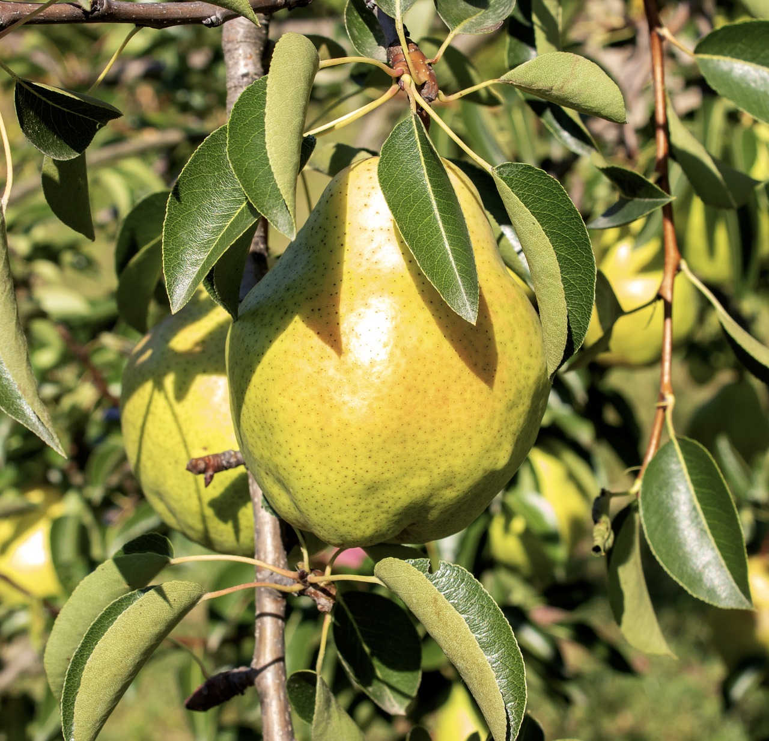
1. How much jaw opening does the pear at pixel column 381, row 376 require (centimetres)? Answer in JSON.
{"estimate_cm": 8.1}
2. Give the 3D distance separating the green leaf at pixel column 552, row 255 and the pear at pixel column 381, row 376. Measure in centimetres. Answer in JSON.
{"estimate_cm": 5.2}
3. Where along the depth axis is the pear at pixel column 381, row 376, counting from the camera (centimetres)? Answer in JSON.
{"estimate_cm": 30.1}
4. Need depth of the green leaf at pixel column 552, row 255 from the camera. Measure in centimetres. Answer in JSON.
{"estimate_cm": 30.1}
